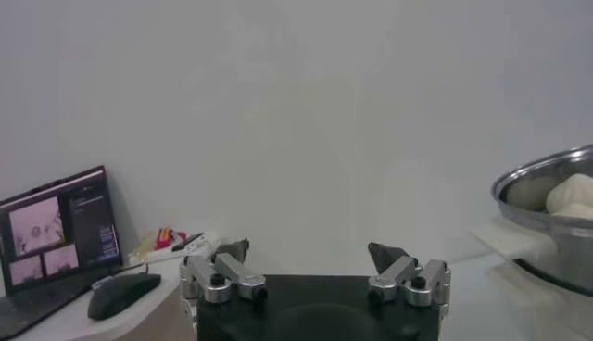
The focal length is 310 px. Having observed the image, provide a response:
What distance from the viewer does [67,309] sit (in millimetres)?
546

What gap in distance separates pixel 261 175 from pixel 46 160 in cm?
58.6

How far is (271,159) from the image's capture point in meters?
0.699

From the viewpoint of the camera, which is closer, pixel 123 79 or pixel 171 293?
pixel 171 293

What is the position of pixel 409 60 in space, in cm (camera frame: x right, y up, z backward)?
(23.0, 22.9, -62.8)

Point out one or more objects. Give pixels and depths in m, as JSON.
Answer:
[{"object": "steamer", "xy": [546, 222], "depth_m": 0.280}, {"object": "laptop", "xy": [59, 236], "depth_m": 0.778}]

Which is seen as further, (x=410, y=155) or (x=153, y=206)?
(x=153, y=206)

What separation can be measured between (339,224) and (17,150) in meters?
0.869

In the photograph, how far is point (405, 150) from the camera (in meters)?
0.652

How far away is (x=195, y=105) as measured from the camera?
2.334 feet

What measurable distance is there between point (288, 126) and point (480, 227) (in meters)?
0.436

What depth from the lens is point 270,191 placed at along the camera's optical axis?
0.710 metres

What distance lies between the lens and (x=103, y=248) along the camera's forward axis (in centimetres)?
75.2

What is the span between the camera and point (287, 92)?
0.674 m

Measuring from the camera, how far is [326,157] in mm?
680

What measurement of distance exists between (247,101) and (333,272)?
440 millimetres

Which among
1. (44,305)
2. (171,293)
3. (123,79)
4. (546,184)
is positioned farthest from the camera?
(123,79)

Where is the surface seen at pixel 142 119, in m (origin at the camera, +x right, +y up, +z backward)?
(-0.379, 0.128, -0.737)
